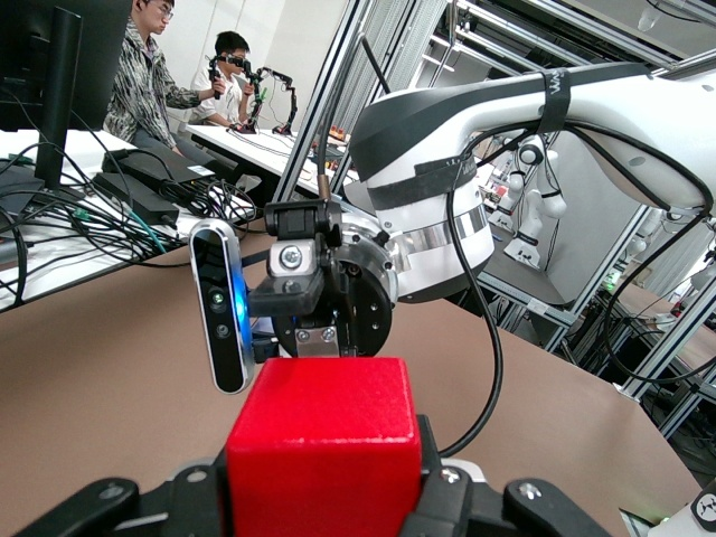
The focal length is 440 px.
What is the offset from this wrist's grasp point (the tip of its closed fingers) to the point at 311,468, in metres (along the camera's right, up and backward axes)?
(-0.003, 0.012, 0.053)

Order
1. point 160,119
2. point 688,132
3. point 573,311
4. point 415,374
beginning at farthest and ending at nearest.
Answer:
point 160,119 → point 573,311 → point 415,374 → point 688,132

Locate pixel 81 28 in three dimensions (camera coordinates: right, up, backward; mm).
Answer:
(-508, 444, -779)

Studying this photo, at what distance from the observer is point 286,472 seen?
0.111 meters

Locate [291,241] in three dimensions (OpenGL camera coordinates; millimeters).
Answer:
(-32, 15, -198)

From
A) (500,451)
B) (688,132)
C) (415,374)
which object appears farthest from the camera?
(415,374)

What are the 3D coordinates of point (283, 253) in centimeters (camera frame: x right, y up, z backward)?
(-3.5, 0.9, -19.3)

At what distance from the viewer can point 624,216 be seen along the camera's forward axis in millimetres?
2079

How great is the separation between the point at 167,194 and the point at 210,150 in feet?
4.516

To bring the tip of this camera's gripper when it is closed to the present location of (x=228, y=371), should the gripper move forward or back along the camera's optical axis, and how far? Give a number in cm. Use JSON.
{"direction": "forward", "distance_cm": 5.5}

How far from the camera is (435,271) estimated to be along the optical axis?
38.0 centimetres

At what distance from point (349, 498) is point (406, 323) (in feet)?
3.018

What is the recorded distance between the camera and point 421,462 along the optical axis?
0.124m

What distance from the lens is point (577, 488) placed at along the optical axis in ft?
2.393

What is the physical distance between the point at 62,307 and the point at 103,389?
163 millimetres

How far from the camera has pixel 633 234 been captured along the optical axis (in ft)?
6.699

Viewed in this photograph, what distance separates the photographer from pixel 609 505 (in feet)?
2.386

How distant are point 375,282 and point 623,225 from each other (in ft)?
7.141

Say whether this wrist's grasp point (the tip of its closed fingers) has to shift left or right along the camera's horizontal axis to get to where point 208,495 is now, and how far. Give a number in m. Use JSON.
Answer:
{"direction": "left", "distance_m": 0.028}

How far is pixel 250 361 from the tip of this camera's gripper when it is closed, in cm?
8.0

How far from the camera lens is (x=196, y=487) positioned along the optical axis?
11.0cm

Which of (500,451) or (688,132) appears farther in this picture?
(500,451)

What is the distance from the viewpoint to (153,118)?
7.861ft

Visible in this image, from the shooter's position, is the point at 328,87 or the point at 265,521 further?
the point at 328,87

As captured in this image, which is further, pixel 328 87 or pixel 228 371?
pixel 328 87

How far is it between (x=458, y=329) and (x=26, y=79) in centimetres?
105.1

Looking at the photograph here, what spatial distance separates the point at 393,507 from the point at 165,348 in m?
0.556
